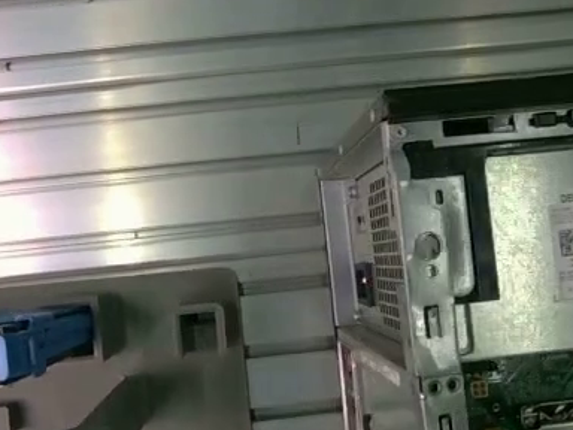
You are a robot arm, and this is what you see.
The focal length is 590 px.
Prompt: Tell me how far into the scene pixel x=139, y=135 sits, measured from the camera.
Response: roughly 14.9 in

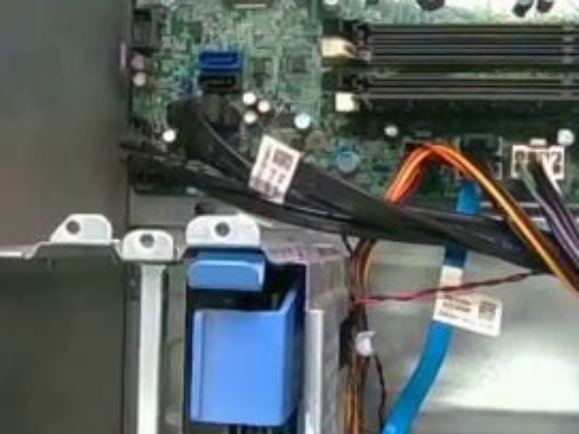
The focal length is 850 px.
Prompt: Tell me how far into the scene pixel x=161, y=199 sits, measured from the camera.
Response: roughly 14.0 in

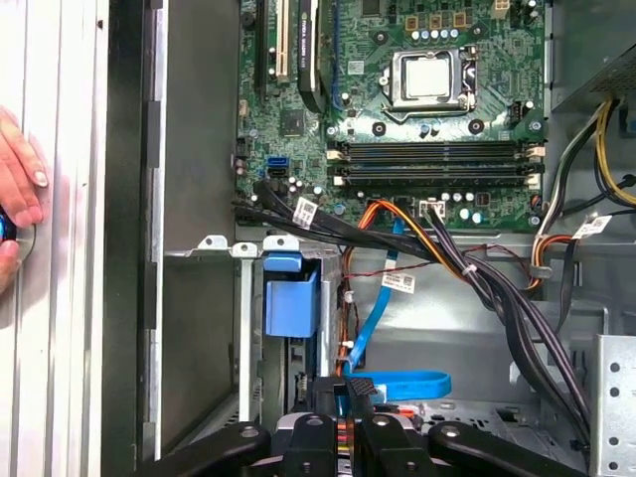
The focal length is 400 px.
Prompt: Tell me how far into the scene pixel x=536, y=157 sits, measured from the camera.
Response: roughly 11.9 in

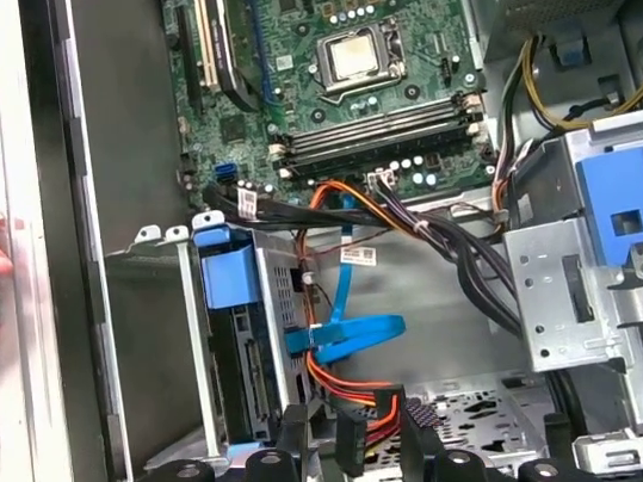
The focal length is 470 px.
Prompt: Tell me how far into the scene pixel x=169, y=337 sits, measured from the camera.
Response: roughly 13.2 in

